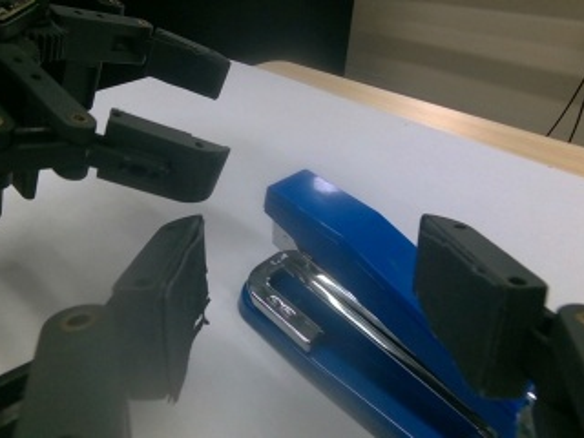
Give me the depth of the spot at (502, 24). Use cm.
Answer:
118.7
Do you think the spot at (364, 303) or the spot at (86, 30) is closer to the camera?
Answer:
spot at (364, 303)
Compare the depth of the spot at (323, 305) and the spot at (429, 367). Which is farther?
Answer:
spot at (323, 305)
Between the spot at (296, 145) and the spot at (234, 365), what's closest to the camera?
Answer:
spot at (234, 365)
